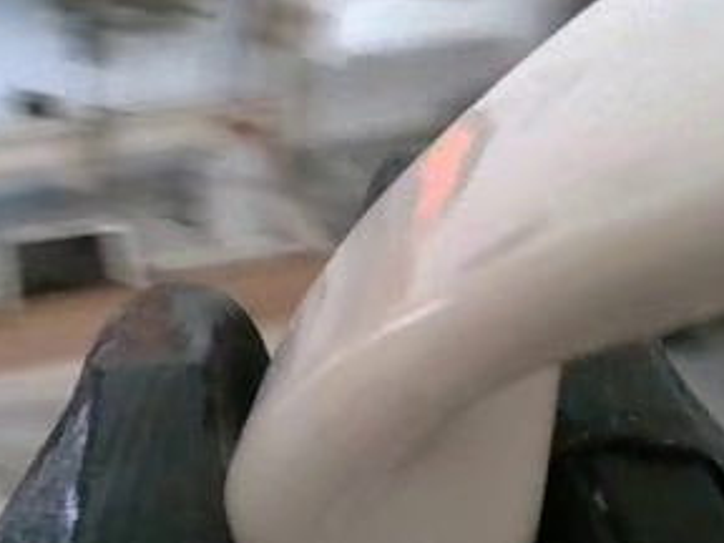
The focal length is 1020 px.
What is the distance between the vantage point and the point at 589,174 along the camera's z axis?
0.070m

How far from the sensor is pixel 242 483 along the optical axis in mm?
61

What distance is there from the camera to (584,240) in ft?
0.227

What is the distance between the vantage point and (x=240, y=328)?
0.278 feet

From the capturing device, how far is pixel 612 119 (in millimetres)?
71

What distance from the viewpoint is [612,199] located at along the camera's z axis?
69mm

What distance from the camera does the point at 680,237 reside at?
67 mm

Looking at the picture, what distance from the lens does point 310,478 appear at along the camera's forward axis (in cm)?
5.9

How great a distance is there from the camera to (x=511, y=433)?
0.205ft
